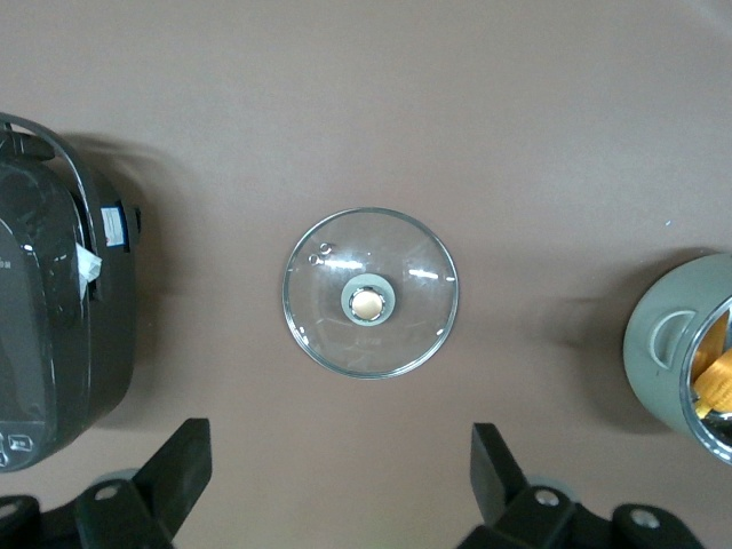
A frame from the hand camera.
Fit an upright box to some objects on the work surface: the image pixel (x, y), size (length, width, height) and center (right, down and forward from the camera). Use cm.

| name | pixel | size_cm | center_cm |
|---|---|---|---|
| glass pot lid | [368, 293] | [23.5, 23.2, 6.0] | [0.5, 3.4, 58.4] |

